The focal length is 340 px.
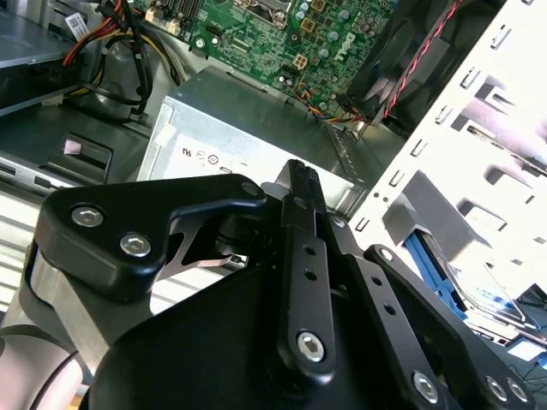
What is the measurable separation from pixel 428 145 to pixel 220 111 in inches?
5.09

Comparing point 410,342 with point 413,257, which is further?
point 413,257

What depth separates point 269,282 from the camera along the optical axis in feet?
0.284

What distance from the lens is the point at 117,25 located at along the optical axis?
0.274 meters

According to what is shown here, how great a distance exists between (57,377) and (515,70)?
0.586 m

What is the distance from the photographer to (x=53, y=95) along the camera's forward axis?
29.5 centimetres

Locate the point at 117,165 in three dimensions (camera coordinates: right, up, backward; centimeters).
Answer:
(-13.3, 3.4, -28.9)

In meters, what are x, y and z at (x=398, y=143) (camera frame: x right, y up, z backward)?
(0.077, 0.038, -0.210)

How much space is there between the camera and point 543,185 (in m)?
0.389

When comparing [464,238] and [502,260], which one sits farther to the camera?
[502,260]

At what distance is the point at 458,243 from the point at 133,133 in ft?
1.074

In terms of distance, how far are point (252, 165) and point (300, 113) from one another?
14.0cm

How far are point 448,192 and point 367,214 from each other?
23.1cm

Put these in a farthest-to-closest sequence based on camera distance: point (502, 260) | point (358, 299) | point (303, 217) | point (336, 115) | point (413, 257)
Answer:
point (502, 260) > point (413, 257) > point (336, 115) > point (303, 217) > point (358, 299)

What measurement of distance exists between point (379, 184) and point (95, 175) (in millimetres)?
186

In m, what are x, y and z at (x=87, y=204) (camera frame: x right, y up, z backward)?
(-0.043, 0.000, -0.078)

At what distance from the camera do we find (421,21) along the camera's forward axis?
0.676 ft

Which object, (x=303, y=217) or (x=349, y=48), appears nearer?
(x=303, y=217)

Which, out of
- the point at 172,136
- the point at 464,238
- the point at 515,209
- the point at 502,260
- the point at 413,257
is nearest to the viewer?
the point at 172,136

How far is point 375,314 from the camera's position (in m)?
0.079

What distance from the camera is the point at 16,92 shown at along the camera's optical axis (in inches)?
9.73

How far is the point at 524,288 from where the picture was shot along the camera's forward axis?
480mm

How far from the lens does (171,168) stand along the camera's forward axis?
0.221 metres
